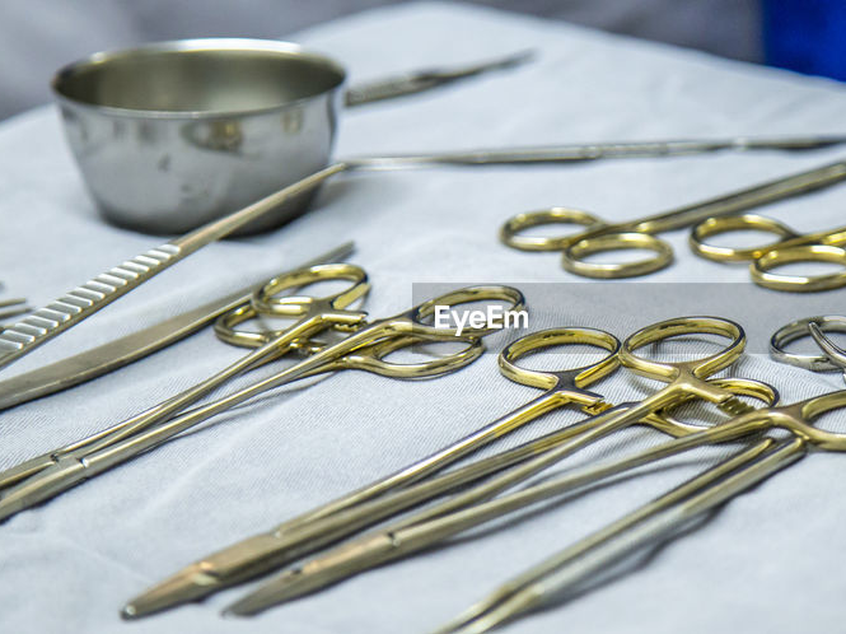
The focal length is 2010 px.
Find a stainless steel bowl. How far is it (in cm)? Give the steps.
Location: (197, 127)
Endpoints: (70, 140), (337, 111)
Apparent size = √((337 - 70)² + (140 - 111)²) = 269 px
Actual size ≈ 8.1 cm
Depth = focal length × actual size / apparent size = 2010 × 8.1 / 269 = 60.5 cm
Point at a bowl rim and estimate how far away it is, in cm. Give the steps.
Location: (195, 47)
Endpoints: (51, 80), (344, 68)
Apparent size = √((344 - 51)² + (80 - 68)²) = 293 px
Actual size ≈ 9.3 cm
Depth = focal length × actual size / apparent size = 2010 × 9.3 / 293 = 63.8 cm
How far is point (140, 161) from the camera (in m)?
0.589
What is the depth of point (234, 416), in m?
0.498
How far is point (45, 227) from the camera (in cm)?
61.9
